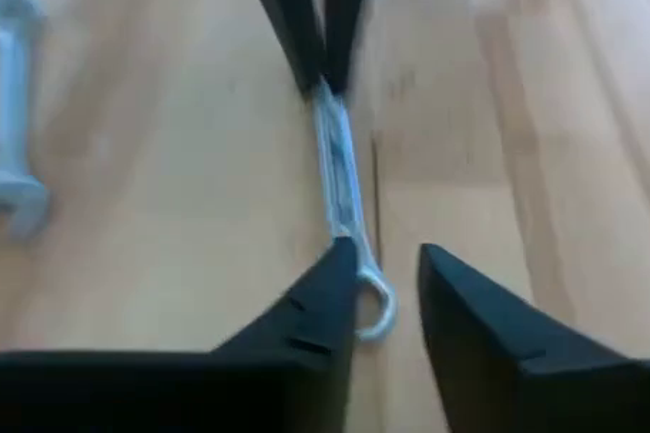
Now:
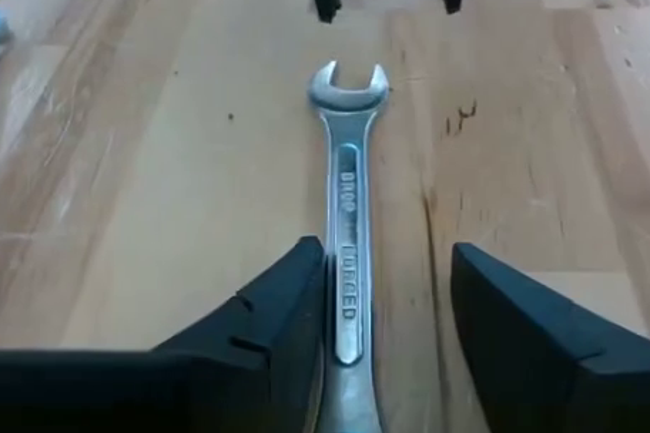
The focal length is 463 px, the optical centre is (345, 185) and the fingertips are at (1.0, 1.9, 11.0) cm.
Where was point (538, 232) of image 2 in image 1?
[450, 161]
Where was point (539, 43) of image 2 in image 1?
[465, 36]
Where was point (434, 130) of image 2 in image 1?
[381, 94]
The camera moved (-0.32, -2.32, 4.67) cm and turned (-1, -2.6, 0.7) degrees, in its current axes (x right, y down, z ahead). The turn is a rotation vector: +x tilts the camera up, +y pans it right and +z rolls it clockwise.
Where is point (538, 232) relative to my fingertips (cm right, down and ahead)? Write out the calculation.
Match in image 1: (450, 161)
Lens distortion: small
Without the rotation = (450, 161) rotated by (1, 2.6, -0.7) degrees = (472, 151)
Disparity in y = 151 − 232 = -81 px
Pixels from centre = 151 − 185 = -34 px
Depth = (focal length × move down − pixels from centre × move ahead) ÷ disparity = (463 × (-2.32) − (-34) × 4.67) ÷ (-81) = (-1074.16 − (-158.78)) ÷ (-81) = -915.38 ÷ (-81) = 11.3 cm
Right of the camera = (x − centre x) × depth ÷ focal length = (538 − 345) × 11.3 ÷ 463 = 4.7 cm
Down from the camera = (y − centre y) × depth ÷ focal length = (232 − 185) × 11.3 ÷ 463 = 1.1 cm
From the fingertips = (right, down, depth) − fingertips = (4.7, 1.1, 11.3) − (1.0, 1.9, 11.0) = (3.7, -0.8, 0.3) cm
Between the fingers? maybe
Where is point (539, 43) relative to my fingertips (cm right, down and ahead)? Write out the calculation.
Match in image 1: (465, 36)
Lens distortion: small
Without the rotation = (465, 36) rotated by (1, 2.6, -0.7) degrees = (487, 23)
Disparity in x = 487 − 539 = -52 px
Pixels from centre = 487 − 345 = 142 px
Depth = (focal length × move right − pixels from centre × move ahead) ÷ disparity = (463 × (-0.32) − 142 × 4.67) ÷ (-52) = (-148.16 − 663.14) ÷ (-52) = -811.3 ÷ (-52) = 15.6 cm
Right of the camera = (x − centre x) × depth ÷ focal length = (539 − 345) × 15.6 ÷ 463 = 6.5 cm
Down from the camera = (y − centre y) × depth ÷ focal length = (43 − 185) × 15.6 ÷ 463 = -4.8 cm
From the fingertips = (right, down, depth) − fingertips = (6.5, -4.8, 15.6) − (1.0, 1.9, 11.0) = (5.5, -6.7, 4.6) cm
Between the fingers? no
